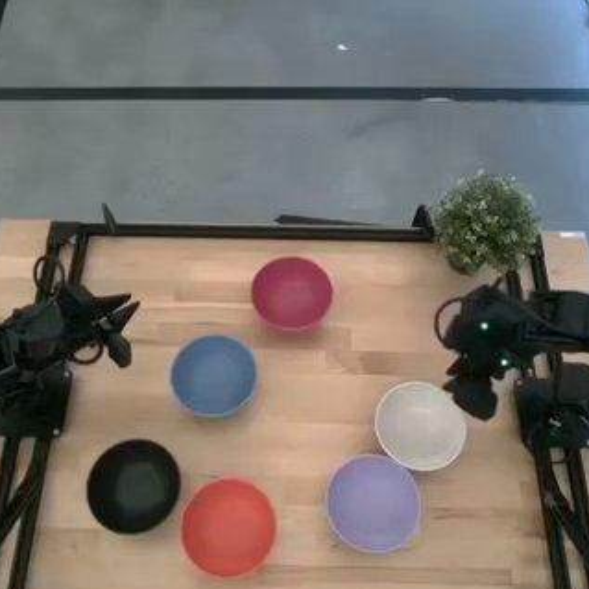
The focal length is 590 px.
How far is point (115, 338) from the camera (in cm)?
90.1
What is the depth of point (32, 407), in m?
0.95
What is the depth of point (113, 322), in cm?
93.1
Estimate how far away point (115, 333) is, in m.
0.91
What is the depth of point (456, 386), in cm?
86.6
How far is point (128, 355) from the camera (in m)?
0.91
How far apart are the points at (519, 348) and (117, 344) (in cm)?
58.9
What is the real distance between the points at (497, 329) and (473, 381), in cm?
9.8
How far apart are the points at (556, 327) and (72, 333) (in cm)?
68.4
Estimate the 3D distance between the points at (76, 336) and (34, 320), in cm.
10.1
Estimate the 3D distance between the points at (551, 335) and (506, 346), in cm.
7.7
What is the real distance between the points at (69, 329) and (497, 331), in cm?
62.5
